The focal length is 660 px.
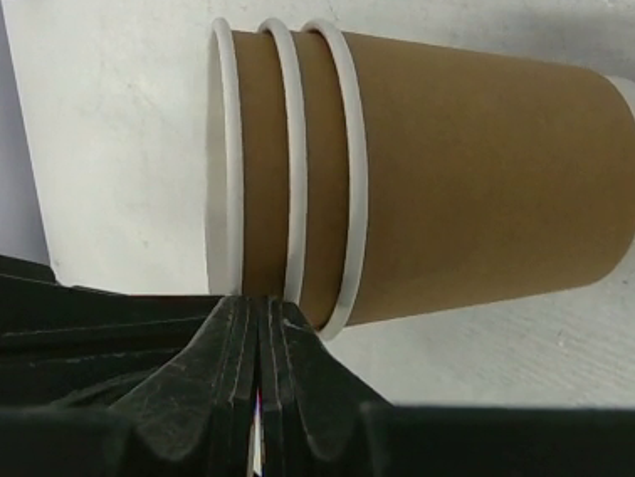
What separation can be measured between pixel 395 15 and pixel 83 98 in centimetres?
37.2

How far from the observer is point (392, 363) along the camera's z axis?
1.095ft

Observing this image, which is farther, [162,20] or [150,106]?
[150,106]

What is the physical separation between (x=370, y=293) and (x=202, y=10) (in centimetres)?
26.9

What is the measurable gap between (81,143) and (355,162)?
1.644 ft

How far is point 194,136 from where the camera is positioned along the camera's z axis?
1.384 ft

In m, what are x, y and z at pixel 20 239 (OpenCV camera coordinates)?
(-0.374, 0.001, 0.807)

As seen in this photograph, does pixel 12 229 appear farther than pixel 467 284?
Yes

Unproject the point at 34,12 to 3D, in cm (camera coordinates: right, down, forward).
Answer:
(-26.5, -21.2, 58.6)

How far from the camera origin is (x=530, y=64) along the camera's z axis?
18.7cm

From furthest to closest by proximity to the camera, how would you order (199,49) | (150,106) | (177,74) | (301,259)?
(150,106) → (177,74) → (199,49) → (301,259)

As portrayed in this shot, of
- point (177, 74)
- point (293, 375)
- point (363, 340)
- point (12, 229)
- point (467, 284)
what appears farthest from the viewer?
point (12, 229)

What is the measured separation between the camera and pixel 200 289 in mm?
481

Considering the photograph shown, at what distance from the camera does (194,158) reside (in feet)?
1.411

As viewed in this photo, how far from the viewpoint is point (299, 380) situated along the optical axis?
0.093 meters

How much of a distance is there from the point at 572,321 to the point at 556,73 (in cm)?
10.0

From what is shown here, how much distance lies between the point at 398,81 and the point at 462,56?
0.031 m

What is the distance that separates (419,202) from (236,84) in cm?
5.0

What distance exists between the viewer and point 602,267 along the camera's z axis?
19.7 cm

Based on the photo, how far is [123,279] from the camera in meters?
0.599

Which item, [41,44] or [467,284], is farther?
[41,44]

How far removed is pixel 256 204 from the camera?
140mm

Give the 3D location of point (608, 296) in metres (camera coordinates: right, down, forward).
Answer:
(0.098, 0.019, 0.233)
